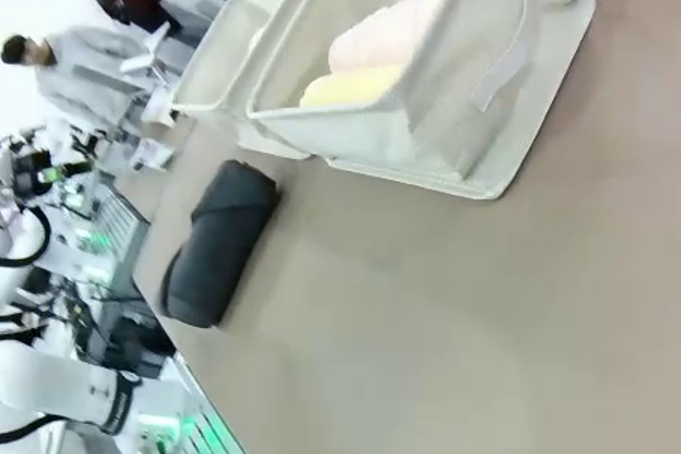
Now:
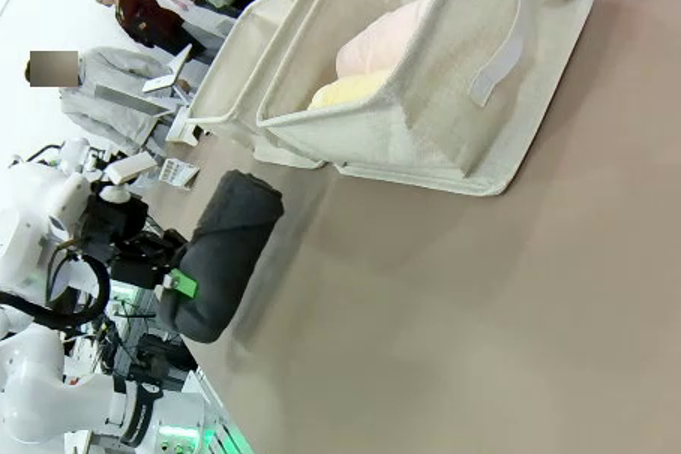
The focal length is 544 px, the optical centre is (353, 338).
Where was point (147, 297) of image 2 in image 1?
[124, 280]
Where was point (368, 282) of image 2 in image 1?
[360, 279]
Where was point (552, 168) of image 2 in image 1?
[551, 175]
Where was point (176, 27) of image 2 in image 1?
[153, 5]
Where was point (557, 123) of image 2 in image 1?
[556, 129]
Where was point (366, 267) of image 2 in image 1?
[358, 264]
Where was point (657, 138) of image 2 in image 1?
[658, 151]
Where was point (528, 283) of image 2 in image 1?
[526, 289]
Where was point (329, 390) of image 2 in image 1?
[320, 387]
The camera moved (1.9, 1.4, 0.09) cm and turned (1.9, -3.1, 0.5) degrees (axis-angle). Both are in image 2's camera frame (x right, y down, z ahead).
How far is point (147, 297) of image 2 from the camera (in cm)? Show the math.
Same point in image 1: (124, 280)
Lens distortion: too large to triangulate
Estimated depth ≈ 202.2 cm
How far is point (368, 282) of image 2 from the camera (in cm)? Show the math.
Same point in image 1: (360, 279)
Lens distortion: small
With the camera's turn undone = (360, 279) rotated by (-1.9, 3.1, -0.5) degrees = (389, 297)
Disparity in x = 389 − 368 = 21 px
Pixels from centre = 389 − 353 = 36 px
Depth = (focal length × move right − pixels from centre × move ahead) / disparity = (544 × 1.9 − 36 × 0.09) / 21 = (1033.6 − 3.24) / 21 = 1030.36 / 21 = 49.1 cm
